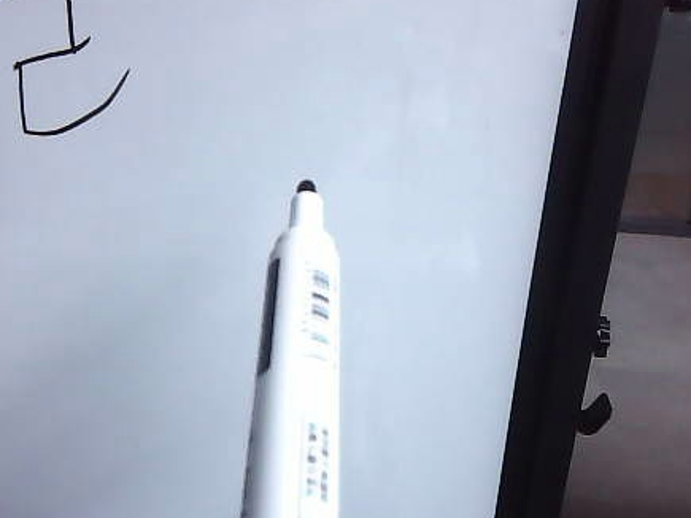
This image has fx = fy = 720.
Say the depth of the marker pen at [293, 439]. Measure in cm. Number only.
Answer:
11.3
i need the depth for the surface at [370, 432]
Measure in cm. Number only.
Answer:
45.9
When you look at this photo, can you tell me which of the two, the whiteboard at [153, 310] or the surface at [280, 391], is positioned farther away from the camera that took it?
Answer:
whiteboard at [153, 310]
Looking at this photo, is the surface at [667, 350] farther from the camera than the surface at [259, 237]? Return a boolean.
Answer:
true
